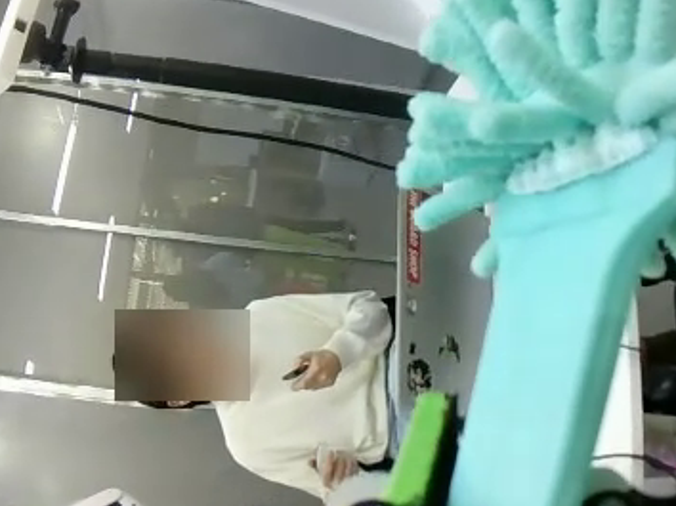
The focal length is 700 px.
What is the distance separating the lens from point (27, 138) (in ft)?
8.352

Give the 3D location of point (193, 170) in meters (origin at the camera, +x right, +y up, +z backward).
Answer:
(-0.571, 0.322, -2.689)

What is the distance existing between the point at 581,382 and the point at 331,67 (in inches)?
119.95

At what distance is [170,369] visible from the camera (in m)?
1.481

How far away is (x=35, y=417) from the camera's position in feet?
7.577

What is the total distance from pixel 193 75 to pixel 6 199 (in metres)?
2.368

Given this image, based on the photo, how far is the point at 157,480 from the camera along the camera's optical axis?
7.747ft

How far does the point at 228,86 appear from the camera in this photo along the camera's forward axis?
0.428m

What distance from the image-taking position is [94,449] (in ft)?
7.663

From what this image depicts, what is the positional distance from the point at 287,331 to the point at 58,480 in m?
1.318

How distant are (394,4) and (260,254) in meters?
1.940

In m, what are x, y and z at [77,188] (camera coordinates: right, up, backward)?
(-1.008, 0.247, -2.550)

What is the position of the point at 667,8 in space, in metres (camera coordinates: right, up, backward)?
(0.051, 0.038, -0.095)

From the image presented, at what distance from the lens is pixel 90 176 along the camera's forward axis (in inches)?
101.41

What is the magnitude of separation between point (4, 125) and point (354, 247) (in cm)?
150.1

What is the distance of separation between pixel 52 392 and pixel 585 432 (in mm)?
2547

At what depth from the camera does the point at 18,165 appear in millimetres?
2514

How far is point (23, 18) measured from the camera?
0.379 meters
